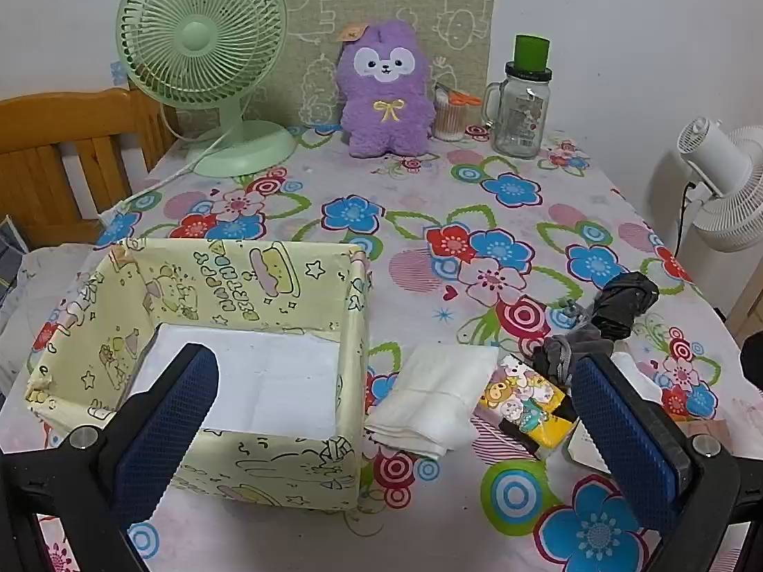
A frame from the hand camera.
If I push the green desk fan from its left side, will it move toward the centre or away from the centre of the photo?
Toward the centre.
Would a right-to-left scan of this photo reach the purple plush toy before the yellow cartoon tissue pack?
No.
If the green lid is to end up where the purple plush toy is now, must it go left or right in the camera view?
Left.
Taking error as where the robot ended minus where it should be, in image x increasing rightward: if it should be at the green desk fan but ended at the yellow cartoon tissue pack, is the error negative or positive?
Positive.
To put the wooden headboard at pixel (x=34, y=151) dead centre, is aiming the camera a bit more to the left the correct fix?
Yes.
